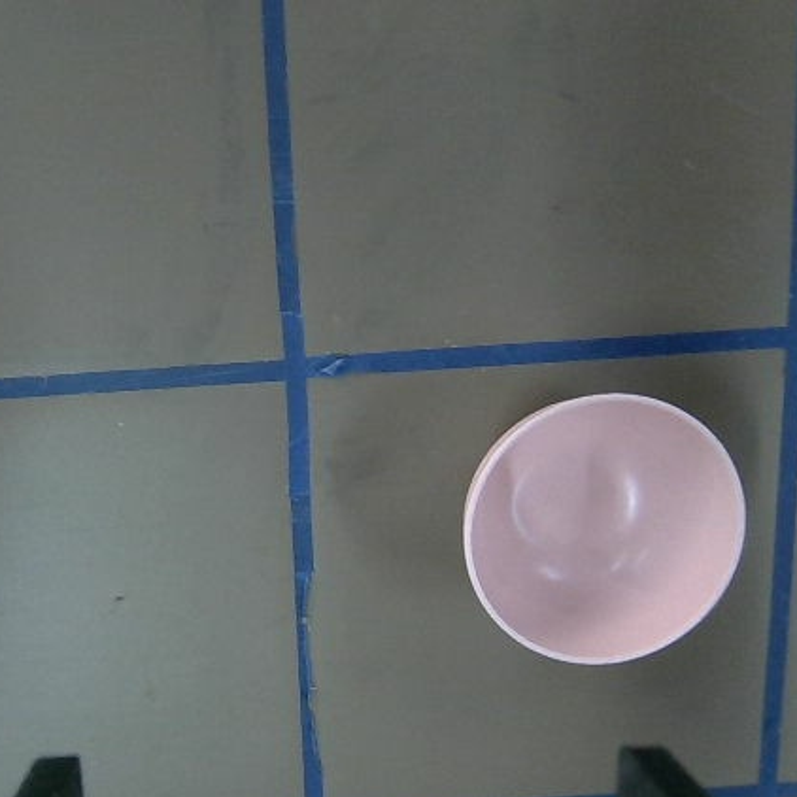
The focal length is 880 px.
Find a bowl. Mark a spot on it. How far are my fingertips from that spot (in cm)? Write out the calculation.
Where the fingertips would meet: at (345, 772), depth ≈ 16.0 cm
Bowl: at (605, 508), depth ≈ 41.8 cm
Forward = object depth - fingertip depth = 41.8 - 16.0 = 25.8 cm
Right of the fingertips ≈ 14.3 cm
Down from the fingertips ≈ -3.3 cm
Straight-line distance = √(forward² + right² + down²) = √(25.8² + 14.3² + (-3.3)²) = 29.7 cm
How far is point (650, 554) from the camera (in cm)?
40.9
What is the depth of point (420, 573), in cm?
43.2
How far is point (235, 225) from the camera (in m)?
0.396
